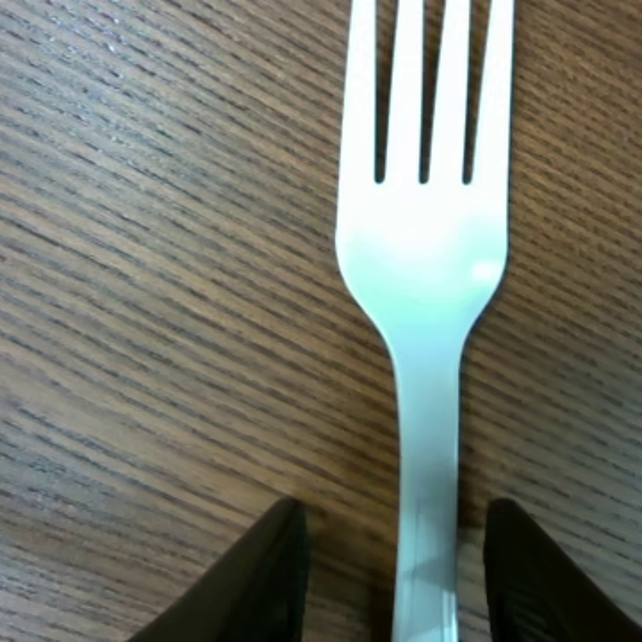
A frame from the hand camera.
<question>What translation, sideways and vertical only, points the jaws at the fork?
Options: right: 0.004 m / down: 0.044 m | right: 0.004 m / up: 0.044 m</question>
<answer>right: 0.004 m / up: 0.044 m</answer>
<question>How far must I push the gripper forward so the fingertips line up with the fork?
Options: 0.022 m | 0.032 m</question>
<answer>0.022 m</answer>
